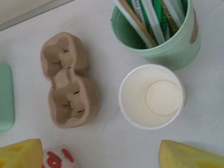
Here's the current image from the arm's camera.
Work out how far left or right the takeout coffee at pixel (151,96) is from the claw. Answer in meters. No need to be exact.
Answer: 0.09 to the right
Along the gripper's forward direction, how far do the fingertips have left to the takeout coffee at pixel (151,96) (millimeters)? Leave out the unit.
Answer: 222
